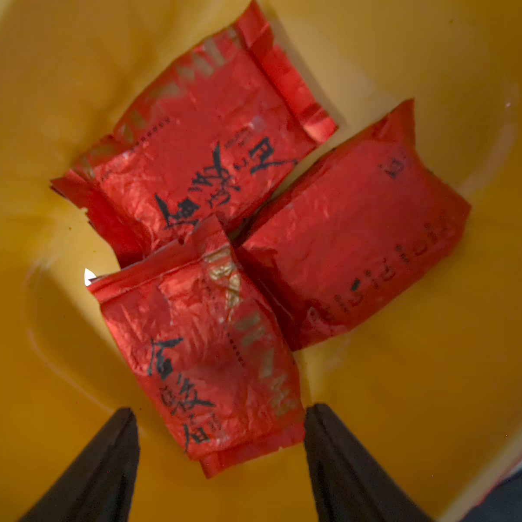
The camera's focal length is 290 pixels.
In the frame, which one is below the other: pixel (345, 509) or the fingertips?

pixel (345, 509)

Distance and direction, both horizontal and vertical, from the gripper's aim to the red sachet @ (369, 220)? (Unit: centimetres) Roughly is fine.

6 centimeters right, 5 centimeters up

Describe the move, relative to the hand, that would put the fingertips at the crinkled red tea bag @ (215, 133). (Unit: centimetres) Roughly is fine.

0 centimeters left, 8 centimeters up, 5 centimeters forward

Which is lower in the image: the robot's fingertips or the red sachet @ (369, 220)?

the robot's fingertips

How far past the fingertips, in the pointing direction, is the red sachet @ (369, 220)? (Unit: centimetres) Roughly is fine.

~4 centimeters

